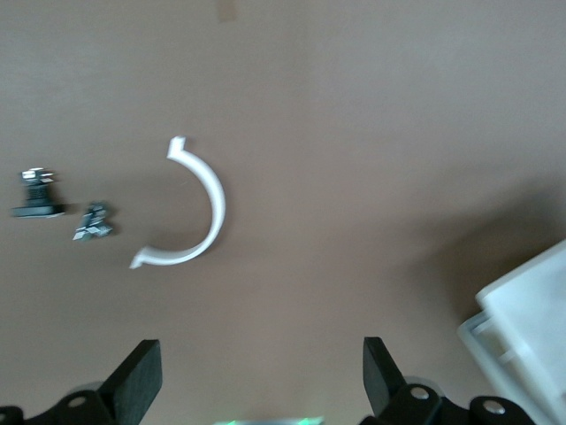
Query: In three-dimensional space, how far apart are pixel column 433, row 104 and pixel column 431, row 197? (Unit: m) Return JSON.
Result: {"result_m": 0.126}
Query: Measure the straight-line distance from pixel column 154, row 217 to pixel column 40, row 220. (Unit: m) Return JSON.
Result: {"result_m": 0.165}
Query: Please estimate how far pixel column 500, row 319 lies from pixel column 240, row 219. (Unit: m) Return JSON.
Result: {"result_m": 0.342}
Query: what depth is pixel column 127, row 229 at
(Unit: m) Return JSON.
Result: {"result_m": 0.496}
